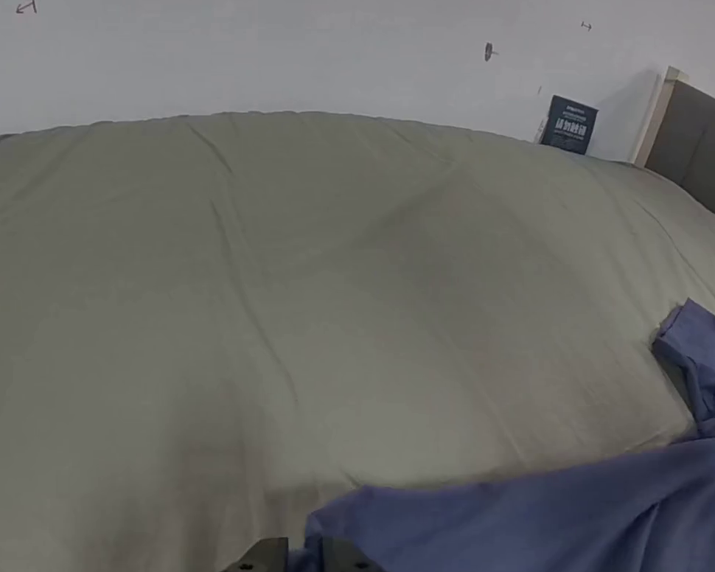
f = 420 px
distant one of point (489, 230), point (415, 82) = point (415, 82)
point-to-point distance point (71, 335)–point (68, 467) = 0.105 metres
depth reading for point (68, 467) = 0.167 metres
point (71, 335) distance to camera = 0.239 metres
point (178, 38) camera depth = 0.703 metres
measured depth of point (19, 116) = 0.671 metres
